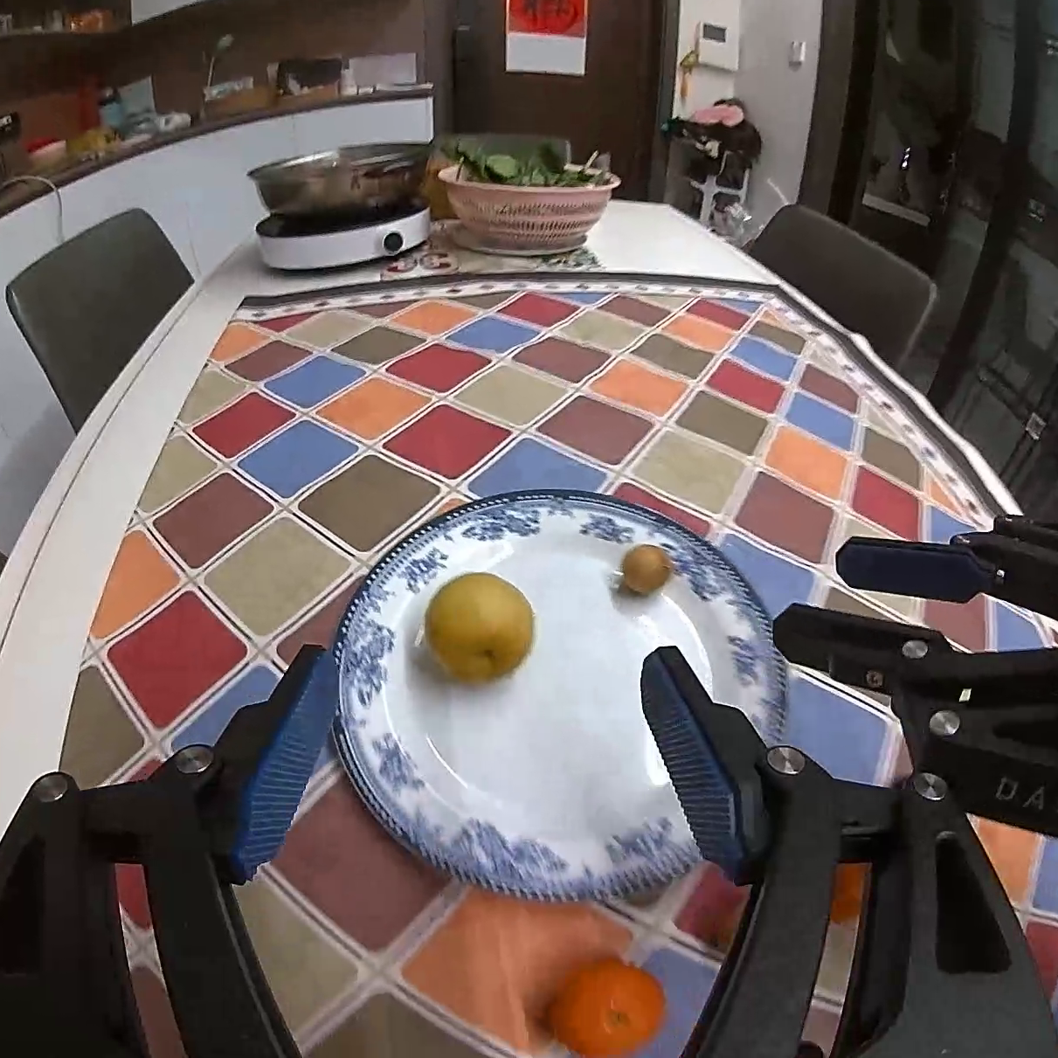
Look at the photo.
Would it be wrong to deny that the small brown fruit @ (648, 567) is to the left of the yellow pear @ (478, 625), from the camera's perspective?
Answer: no
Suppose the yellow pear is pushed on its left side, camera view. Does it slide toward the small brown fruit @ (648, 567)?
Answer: yes
